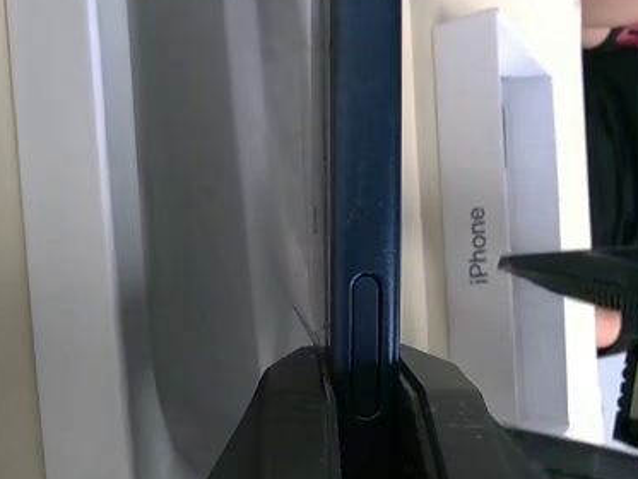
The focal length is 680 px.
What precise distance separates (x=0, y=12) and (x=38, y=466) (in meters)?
0.072

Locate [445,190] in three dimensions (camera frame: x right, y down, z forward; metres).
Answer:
(0.049, -0.018, 0.266)

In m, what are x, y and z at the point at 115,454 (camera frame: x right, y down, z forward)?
(-0.032, 0.034, 0.104)

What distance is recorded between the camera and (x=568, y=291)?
0.192 m

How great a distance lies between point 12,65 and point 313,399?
7.2 cm

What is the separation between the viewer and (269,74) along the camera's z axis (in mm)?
129

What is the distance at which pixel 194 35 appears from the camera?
0.127 meters

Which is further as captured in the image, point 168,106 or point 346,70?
point 168,106

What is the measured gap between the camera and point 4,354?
10.1 cm

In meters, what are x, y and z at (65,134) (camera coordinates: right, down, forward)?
(-0.039, -0.016, 0.105)

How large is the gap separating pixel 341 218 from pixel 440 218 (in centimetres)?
18.5

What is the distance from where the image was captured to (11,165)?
0.104m

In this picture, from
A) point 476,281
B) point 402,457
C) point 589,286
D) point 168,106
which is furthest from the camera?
point 476,281

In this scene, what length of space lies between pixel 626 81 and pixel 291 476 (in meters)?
0.967

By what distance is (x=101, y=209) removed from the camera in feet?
0.341

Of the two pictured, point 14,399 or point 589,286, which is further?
point 589,286

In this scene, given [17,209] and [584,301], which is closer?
[17,209]

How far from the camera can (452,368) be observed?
0.086m

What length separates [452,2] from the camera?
0.286 m

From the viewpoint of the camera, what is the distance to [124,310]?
0.109m

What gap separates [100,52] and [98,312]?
0.041 metres

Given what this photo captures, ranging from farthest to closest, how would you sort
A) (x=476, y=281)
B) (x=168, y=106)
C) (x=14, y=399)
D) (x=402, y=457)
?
1. (x=476, y=281)
2. (x=168, y=106)
3. (x=14, y=399)
4. (x=402, y=457)
